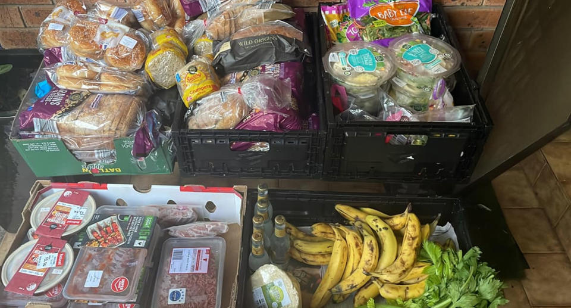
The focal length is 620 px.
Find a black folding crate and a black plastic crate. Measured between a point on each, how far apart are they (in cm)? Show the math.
Black folding crate: pixel (407, 159), depth: about 140.1 cm
Black plastic crate: pixel (325, 212), depth: about 147.9 cm
Difference across the image: about 21.9 cm
Depth difference = 147.9 - 140.1 = 7.8 cm
Total distance = sqrt(difference across the image^2 + depth difference^2) = sqrt(21.9^2 + 7.8^2) = 23.2 cm
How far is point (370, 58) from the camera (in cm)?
144.7
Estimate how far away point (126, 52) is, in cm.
147.9
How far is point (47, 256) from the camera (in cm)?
128.9
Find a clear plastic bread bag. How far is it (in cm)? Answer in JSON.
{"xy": [97, 78], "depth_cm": 148.2}
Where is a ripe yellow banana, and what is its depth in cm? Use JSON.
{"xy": [351, 258], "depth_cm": 135.0}
